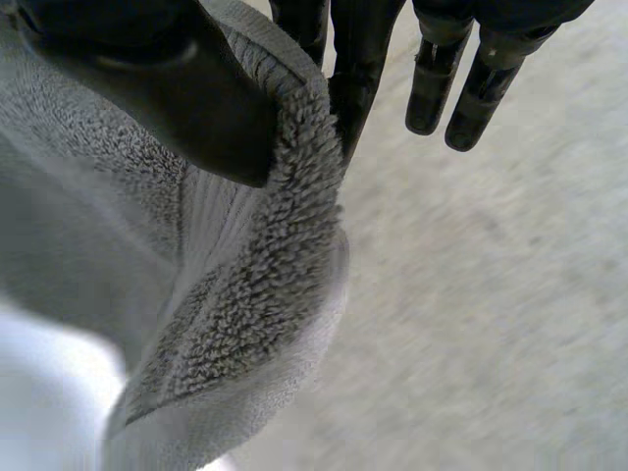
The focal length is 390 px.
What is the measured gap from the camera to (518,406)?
55.8cm

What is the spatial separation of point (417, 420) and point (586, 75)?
60.8cm

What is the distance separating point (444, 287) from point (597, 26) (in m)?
0.497

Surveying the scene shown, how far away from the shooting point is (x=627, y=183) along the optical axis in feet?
1.909

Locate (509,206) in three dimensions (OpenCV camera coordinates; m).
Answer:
(0.311, -0.040, 0.602)

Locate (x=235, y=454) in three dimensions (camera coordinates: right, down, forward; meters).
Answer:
(-0.120, 0.357, 0.615)

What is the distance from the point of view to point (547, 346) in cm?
56.4

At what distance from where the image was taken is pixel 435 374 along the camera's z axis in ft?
1.909

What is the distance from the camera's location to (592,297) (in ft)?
1.856

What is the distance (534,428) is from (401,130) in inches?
19.38

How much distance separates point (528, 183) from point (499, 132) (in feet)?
0.309

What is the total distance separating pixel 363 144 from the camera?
2.155 ft

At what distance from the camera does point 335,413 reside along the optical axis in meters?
0.597

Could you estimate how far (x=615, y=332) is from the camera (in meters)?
0.554

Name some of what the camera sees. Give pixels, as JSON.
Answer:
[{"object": "towel", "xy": [244, 295]}]
